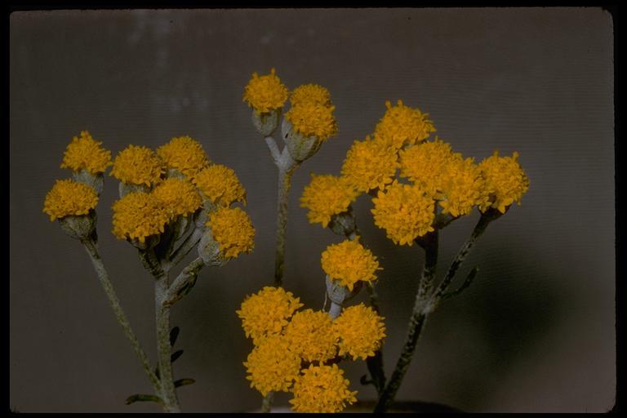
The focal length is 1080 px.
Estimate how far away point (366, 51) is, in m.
0.165
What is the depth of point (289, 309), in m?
0.127
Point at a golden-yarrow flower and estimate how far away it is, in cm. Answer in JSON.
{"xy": [267, 312], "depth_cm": 12.6}
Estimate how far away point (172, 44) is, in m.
0.162
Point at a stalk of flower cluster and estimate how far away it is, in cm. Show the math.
Pixel: (120, 311)
Opposite edges: (86, 239), (157, 393)
Size in pixels = sqrt((157 - 86)^2 + (393 - 239)^2) = 170 px
Actual size: about 2.1 cm
Distance = focal length * actual size / size in pixels = 1080 * 2.1 / 170 = 13.3 cm
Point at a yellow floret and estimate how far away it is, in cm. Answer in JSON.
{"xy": [322, 390], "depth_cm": 12.3}
